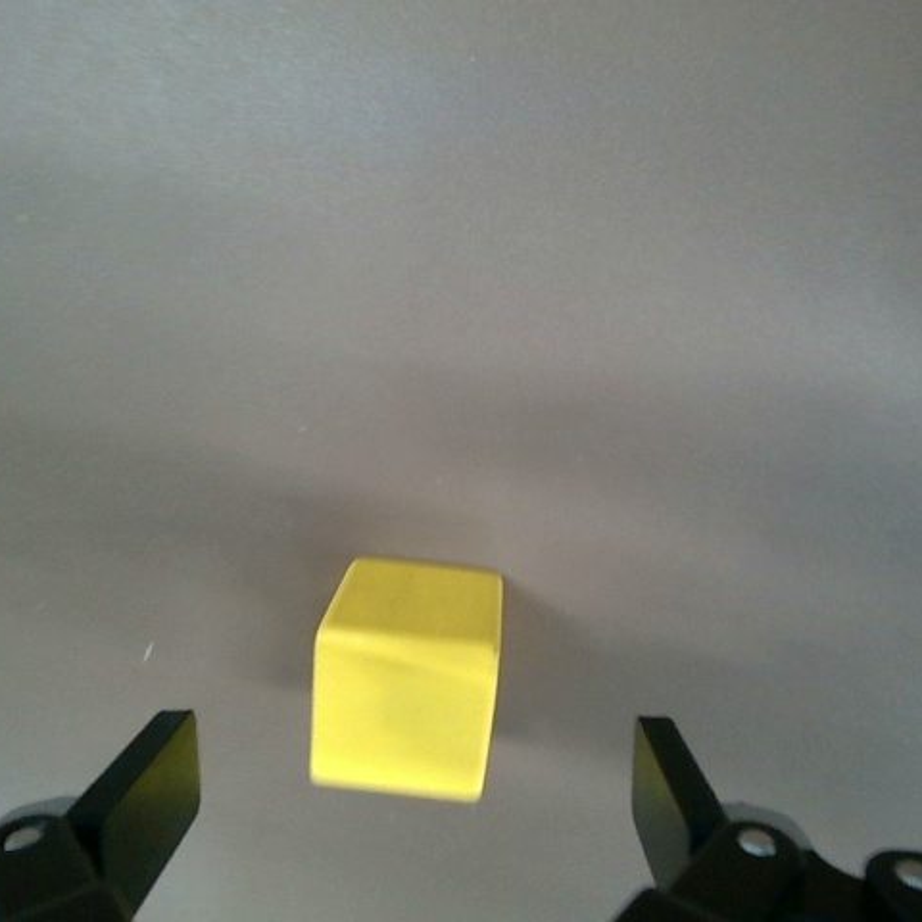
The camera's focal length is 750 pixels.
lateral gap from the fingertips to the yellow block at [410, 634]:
0.006 metres left
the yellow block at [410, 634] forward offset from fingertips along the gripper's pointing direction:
0.041 metres
